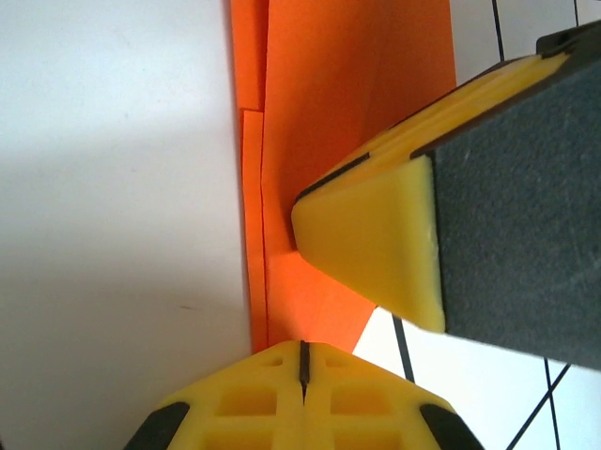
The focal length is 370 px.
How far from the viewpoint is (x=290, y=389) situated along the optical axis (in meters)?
0.069

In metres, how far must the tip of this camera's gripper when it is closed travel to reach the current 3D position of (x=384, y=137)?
0.061

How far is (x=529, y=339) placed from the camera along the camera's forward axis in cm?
6.7

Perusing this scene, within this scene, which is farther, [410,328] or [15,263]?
[410,328]

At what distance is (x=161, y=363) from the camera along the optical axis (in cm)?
7.7

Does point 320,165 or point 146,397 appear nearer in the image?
point 146,397

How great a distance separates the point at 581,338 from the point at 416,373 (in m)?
0.069

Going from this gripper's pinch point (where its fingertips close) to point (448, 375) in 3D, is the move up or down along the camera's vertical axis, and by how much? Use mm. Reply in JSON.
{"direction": "down", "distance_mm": 21}

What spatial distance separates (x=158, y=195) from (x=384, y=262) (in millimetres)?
48

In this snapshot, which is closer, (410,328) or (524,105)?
(524,105)

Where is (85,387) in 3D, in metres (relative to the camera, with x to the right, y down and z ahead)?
(-0.040, 0.030, 0.069)

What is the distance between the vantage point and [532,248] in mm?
61

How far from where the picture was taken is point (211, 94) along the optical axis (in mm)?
83

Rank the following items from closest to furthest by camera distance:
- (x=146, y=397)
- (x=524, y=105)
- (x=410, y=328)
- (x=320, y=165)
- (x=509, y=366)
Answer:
(x=524, y=105), (x=146, y=397), (x=320, y=165), (x=410, y=328), (x=509, y=366)

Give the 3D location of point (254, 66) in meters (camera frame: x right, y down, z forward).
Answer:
(-0.011, -0.038, 0.088)

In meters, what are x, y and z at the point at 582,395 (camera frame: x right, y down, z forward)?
(0.169, 0.100, 0.219)

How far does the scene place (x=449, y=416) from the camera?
0.199 ft

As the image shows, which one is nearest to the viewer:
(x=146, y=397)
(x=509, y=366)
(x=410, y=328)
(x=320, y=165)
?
(x=146, y=397)

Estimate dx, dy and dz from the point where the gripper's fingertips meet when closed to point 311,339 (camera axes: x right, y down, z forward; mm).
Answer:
(2, -4, 5)

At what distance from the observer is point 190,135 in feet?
0.264

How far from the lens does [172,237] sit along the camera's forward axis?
0.256 ft

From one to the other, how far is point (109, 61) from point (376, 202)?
0.189 feet

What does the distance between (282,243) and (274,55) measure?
46 mm

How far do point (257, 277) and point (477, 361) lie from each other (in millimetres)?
111

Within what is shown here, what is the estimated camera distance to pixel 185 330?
8.0cm

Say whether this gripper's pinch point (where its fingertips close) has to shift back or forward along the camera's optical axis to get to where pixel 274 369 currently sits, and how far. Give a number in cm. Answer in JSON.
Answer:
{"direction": "back", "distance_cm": 1.7}
